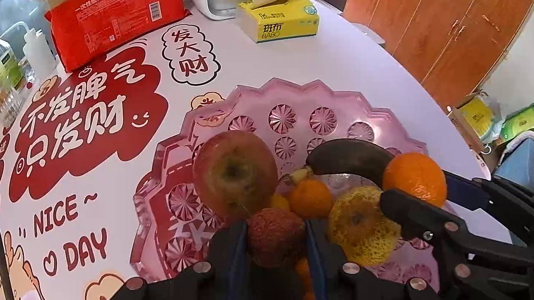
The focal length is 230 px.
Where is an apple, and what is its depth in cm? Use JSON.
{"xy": [233, 170], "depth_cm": 14.6}
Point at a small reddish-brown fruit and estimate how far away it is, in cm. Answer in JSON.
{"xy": [274, 230], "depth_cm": 10.7}
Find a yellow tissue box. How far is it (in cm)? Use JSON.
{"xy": [295, 17], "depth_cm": 33.5}
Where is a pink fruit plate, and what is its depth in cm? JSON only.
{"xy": [293, 117], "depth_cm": 22.1}
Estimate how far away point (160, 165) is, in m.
0.153
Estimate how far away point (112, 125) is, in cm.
24.1
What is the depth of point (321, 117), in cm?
22.4
